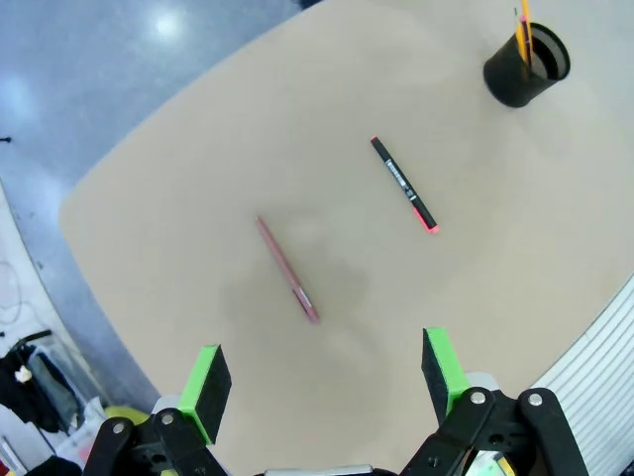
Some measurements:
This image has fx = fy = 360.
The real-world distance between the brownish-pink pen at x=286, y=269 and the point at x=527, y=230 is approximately 316 mm.
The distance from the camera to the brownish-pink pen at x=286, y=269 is 417 mm.
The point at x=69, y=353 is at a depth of 1358 mm.
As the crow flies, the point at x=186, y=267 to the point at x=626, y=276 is 650 mm.
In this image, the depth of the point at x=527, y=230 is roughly 420 mm.
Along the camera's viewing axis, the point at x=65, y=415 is 1224 mm out.
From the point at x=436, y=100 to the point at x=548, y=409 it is 420 mm.
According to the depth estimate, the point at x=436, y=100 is 420 mm from the camera.
